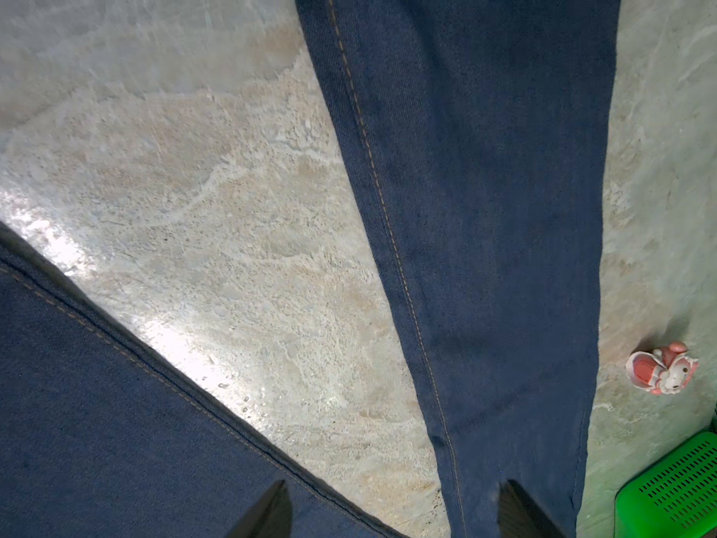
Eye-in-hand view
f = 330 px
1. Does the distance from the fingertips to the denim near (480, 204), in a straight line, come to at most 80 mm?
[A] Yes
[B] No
B
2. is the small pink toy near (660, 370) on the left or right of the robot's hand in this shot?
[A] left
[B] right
B
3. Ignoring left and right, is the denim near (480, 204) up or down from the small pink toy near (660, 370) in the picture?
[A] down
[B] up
B
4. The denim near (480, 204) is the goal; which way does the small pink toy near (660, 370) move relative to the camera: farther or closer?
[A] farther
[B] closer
B
